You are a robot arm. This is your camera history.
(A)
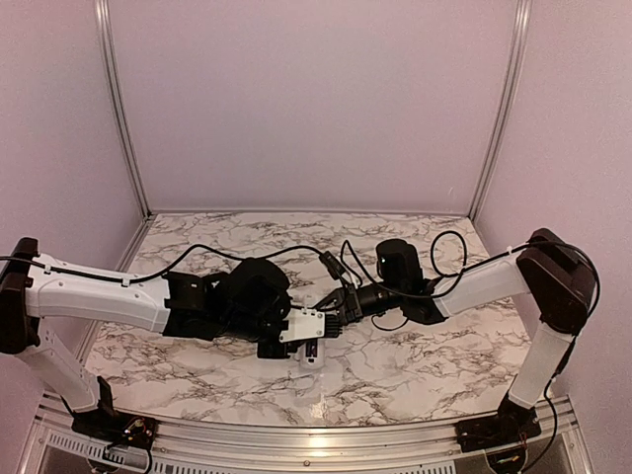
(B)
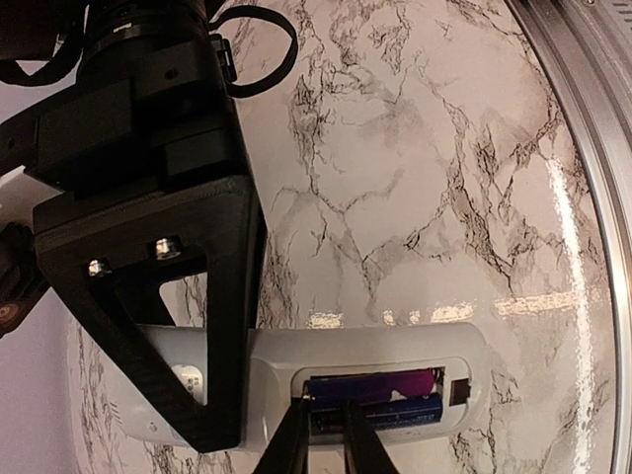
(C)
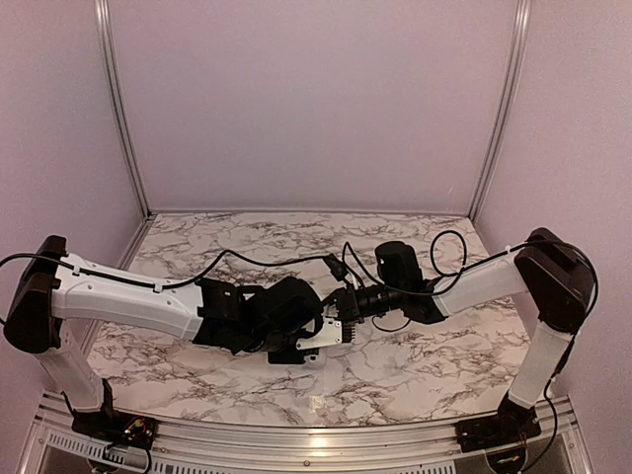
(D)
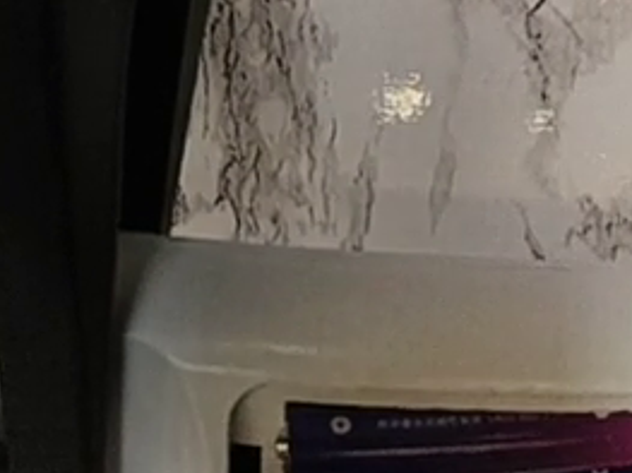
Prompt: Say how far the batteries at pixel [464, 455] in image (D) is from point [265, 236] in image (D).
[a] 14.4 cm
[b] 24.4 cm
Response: a

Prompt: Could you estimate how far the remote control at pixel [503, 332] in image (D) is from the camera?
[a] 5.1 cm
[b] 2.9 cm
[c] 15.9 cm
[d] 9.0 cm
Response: d

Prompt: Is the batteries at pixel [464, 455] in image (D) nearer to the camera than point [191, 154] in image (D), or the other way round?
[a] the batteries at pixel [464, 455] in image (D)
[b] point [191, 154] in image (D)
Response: a

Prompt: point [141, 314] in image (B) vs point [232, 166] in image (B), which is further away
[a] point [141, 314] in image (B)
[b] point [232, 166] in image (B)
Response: a

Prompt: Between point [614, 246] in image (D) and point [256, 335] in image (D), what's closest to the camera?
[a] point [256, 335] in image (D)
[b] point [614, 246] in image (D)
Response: a

